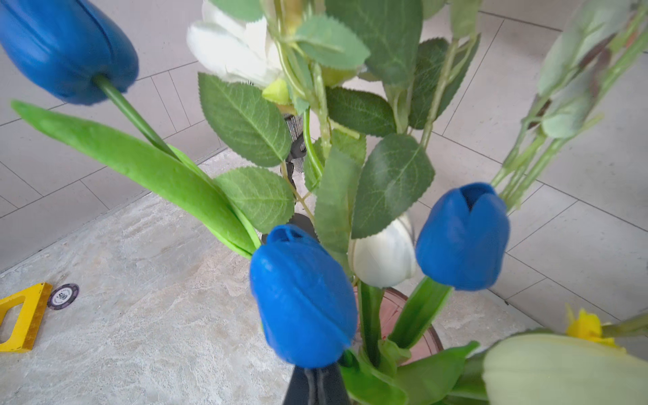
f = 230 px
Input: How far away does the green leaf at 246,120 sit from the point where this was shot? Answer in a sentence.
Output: The distance from the camera to the green leaf at 246,120 is 122 millimetres.
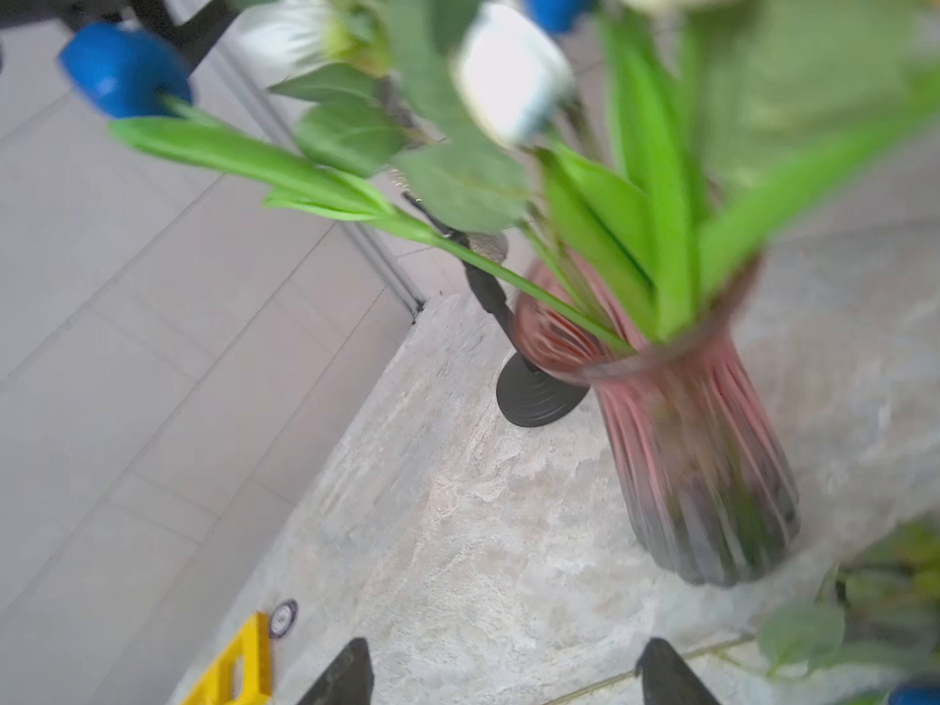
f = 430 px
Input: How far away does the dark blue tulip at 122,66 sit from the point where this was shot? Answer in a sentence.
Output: The distance from the camera to the dark blue tulip at 122,66 is 163 millimetres.
